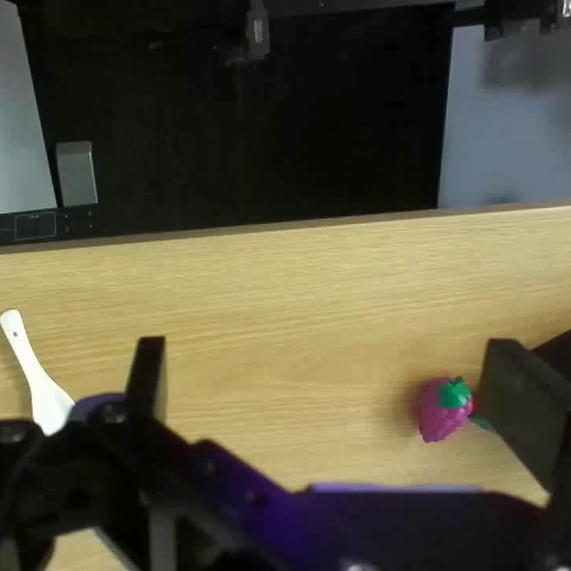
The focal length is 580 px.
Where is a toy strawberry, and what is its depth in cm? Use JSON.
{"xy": [446, 399], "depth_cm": 55.5}
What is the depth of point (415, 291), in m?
0.555
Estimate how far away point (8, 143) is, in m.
1.146
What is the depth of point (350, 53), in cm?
124.1
